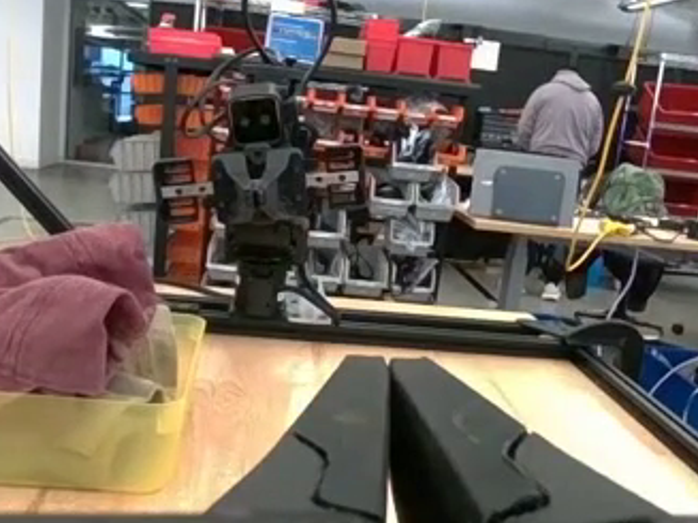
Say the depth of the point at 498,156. It's about 211.9 cm away.
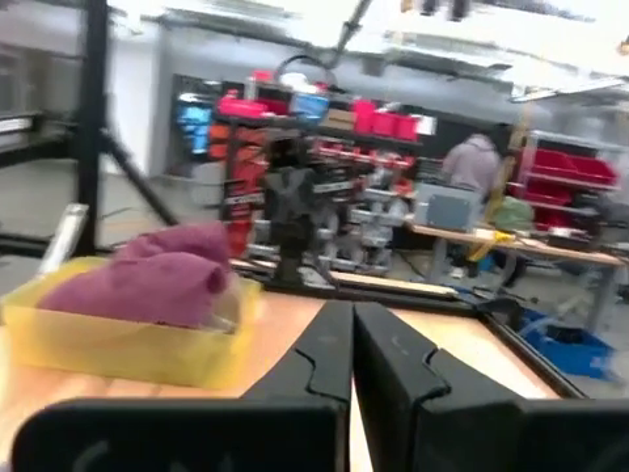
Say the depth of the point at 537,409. It's about 3.4 cm away.
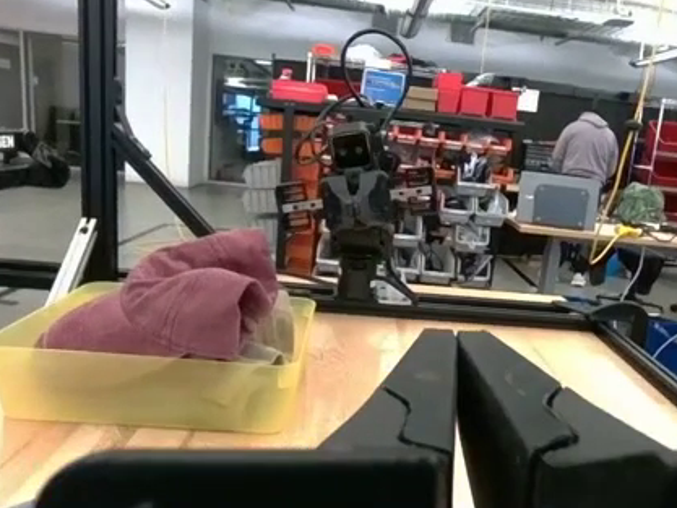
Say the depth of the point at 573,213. It's about 198.1 cm away.
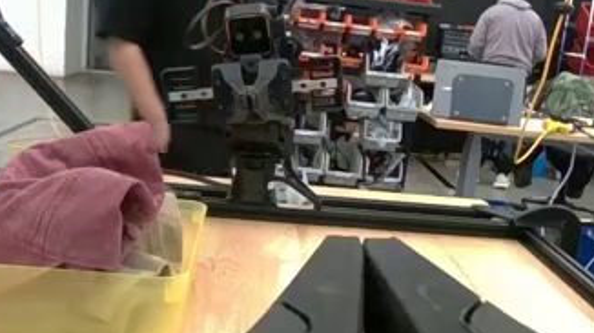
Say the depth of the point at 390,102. It's about 210.5 cm away.
